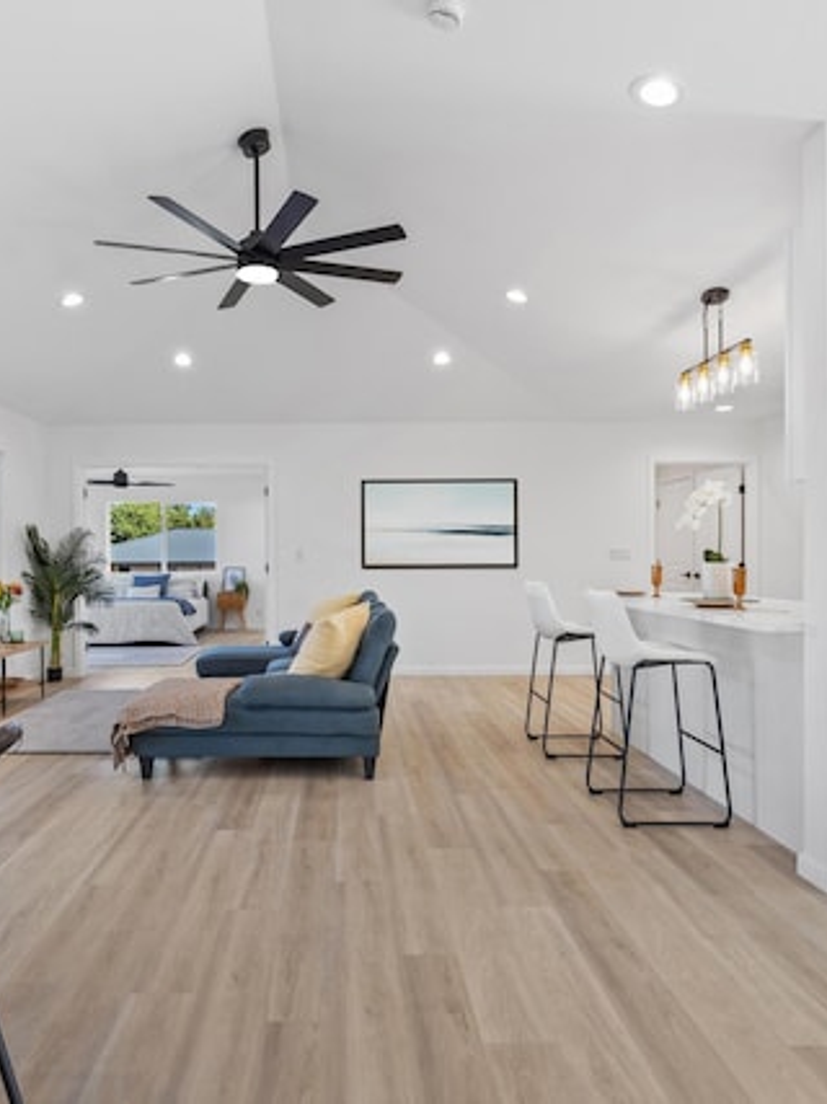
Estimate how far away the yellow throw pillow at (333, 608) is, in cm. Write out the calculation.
Edge pixels: (308, 617), (361, 593)
True size ~ 40.0 cm
Size in the image = sqrt((361 - 308)**2 + (617 - 593)**2) = 58 px
Focal length ~ 760 px
Distance from the camera = focal length * true size / size in the image = 760 * 40.0 / 58 = 524.1 cm
